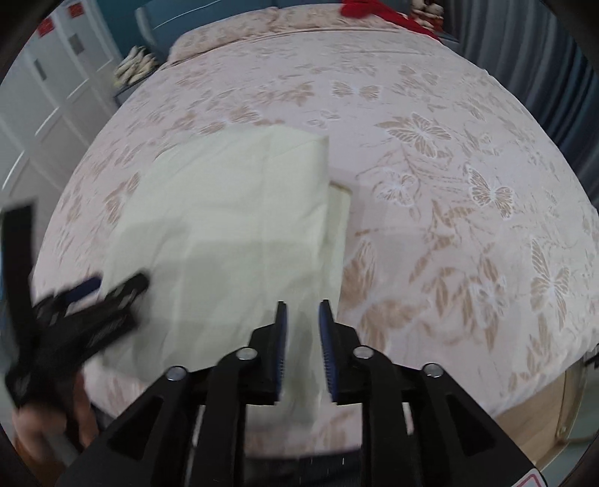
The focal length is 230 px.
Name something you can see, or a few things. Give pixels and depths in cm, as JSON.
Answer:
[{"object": "blanket", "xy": [224, 209], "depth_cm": 17.9}]

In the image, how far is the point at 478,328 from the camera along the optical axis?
0.20 meters

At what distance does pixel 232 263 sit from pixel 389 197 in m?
0.22

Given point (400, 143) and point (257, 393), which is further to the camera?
point (400, 143)

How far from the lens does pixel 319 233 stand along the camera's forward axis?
0.17 m

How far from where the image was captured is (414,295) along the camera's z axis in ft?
0.74

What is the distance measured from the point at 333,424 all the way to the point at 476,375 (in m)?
0.16

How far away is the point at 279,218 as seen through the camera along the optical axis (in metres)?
0.17

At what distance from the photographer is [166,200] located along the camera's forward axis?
193 mm

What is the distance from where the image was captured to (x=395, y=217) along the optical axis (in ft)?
0.89

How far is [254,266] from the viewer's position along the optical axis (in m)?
0.17

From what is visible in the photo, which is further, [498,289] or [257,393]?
[498,289]

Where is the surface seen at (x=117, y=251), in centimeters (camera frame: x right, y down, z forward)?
(-19.2, -0.1, 18.8)

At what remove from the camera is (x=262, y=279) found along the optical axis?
16.3 cm

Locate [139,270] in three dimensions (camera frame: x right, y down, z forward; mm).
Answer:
(-149, 17, 177)

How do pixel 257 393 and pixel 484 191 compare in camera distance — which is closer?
pixel 257 393

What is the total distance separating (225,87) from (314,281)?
2.157 feet

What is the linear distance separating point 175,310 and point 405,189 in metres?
0.30
